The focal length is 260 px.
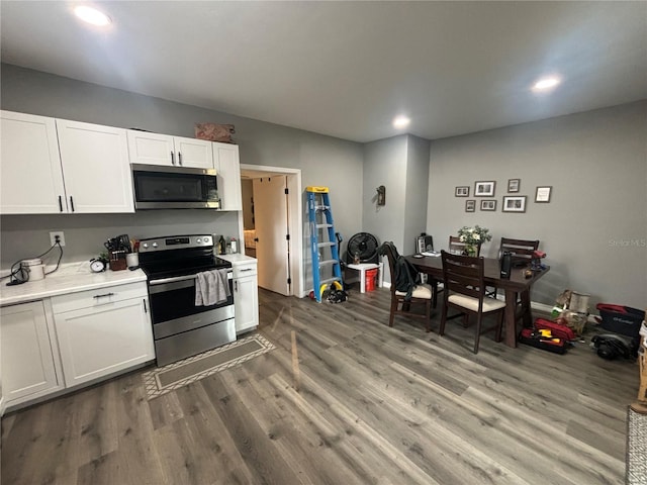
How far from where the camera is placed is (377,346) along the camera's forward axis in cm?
289

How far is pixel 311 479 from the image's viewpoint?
1497 mm

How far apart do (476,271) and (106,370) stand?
348 cm

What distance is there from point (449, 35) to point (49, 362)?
3768 millimetres

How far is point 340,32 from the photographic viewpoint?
177cm

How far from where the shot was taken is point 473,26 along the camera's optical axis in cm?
170

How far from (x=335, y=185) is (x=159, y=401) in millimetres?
3753

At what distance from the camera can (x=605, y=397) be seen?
209 centimetres

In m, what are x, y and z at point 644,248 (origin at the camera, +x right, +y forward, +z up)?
(3.74, 3.07, -0.06)

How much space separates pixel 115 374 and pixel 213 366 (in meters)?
0.82

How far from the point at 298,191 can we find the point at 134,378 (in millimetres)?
2959

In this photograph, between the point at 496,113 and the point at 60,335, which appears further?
the point at 496,113

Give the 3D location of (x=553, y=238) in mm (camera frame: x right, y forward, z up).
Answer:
(3213, 3680, 49)

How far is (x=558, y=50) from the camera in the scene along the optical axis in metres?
1.94

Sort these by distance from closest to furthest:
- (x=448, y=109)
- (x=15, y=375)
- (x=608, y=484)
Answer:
1. (x=608, y=484)
2. (x=15, y=375)
3. (x=448, y=109)

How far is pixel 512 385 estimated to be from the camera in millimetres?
2250

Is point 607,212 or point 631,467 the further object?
point 607,212

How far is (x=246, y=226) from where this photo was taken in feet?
24.4

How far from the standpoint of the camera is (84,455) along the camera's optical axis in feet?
5.39

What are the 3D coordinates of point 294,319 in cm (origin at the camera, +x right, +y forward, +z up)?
(-39, 354, -104)

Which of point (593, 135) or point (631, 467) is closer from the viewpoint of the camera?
point (631, 467)

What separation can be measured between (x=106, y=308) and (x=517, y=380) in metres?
3.57

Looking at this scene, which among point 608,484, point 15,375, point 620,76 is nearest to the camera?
point 608,484
